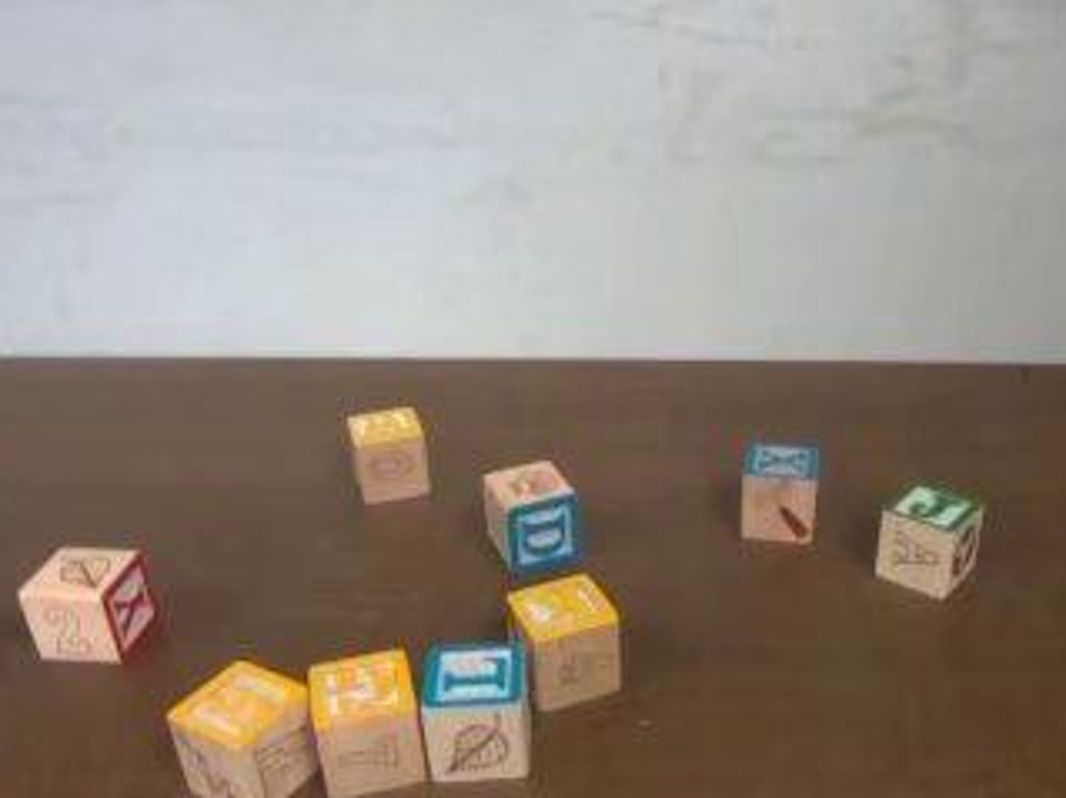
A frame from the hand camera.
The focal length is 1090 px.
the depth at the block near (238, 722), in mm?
318

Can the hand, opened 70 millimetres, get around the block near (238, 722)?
Yes.

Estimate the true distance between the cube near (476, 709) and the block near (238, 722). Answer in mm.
69

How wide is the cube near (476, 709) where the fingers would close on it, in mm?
31

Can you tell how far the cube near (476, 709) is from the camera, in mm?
324

